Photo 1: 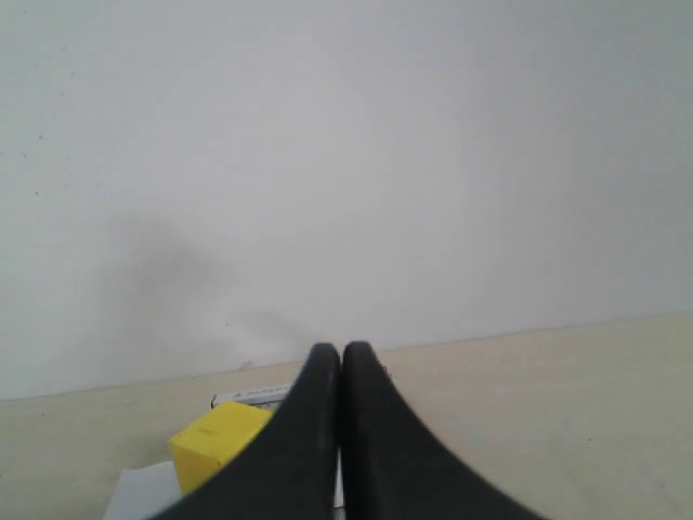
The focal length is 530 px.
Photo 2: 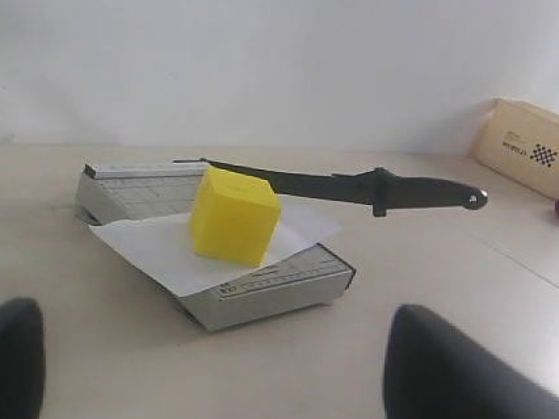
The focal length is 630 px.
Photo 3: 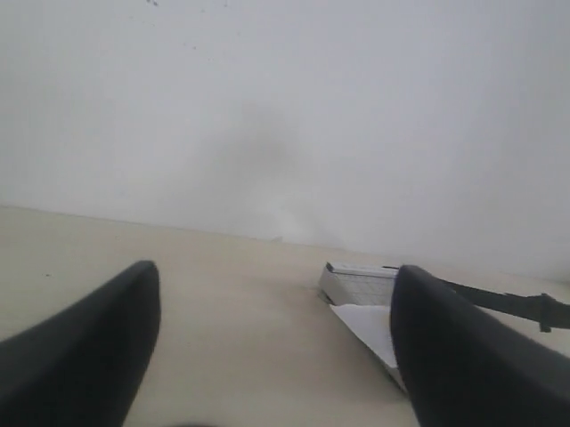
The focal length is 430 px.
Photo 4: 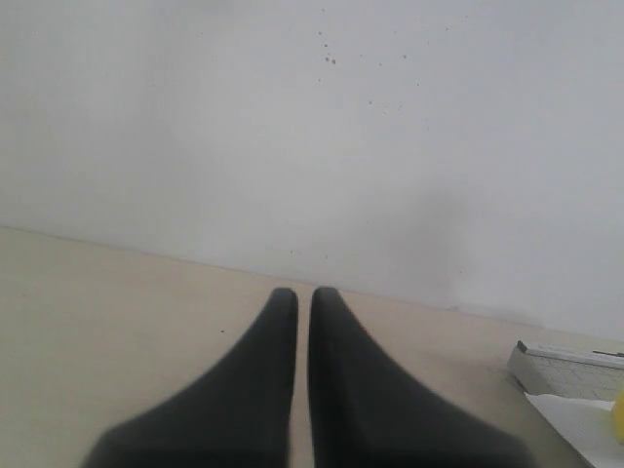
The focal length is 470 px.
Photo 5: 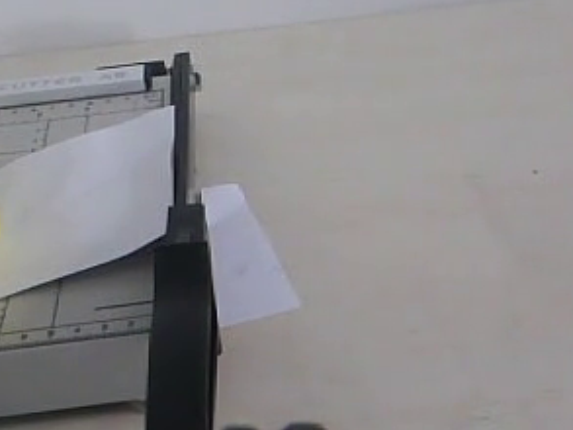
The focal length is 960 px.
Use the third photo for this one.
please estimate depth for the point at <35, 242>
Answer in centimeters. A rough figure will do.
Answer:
approximately 55 cm
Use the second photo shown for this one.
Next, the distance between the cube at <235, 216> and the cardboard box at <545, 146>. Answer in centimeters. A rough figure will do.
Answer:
approximately 108 cm
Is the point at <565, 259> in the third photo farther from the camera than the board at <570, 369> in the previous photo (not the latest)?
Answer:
yep
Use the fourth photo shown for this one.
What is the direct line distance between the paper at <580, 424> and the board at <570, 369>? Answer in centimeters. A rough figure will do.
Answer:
approximately 12 cm
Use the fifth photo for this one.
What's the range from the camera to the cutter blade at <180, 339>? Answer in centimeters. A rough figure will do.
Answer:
approximately 30 cm
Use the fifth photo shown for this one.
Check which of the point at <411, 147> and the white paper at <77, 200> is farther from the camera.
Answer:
the point at <411, 147>
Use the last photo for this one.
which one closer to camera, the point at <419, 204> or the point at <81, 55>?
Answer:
the point at <419, 204>
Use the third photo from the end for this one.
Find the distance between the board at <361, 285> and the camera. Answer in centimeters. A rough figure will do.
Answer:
approximately 64 cm
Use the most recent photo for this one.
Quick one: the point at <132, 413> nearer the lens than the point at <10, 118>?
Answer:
yep
